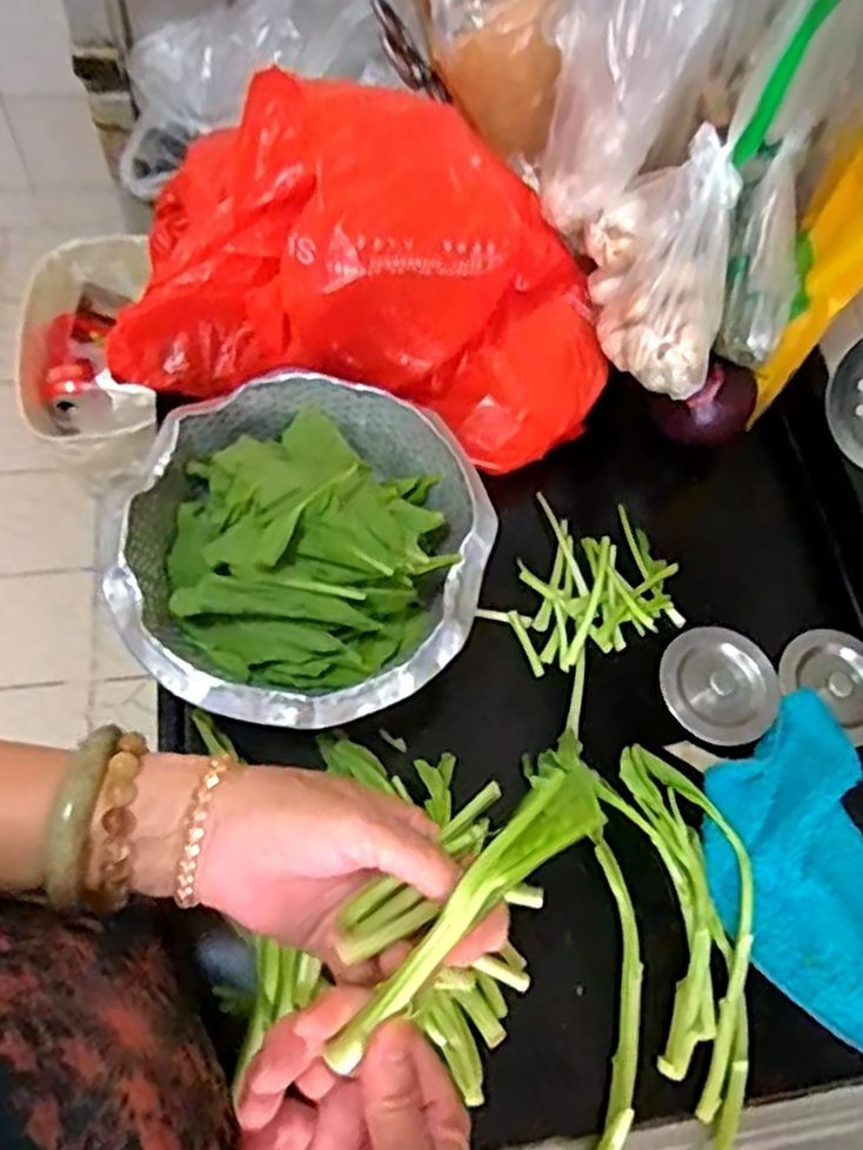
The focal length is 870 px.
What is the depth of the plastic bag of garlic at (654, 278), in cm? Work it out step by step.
Endpoints: (707, 122), (667, 396)
Physical size ≈ 18.6 cm
Apparent size = √((707 − 667)² + (396 − 122)²) = 277 px
Depth = focal length × physical size ÷ apparent size = 870 × 18.6 ÷ 277 = 58.4 cm
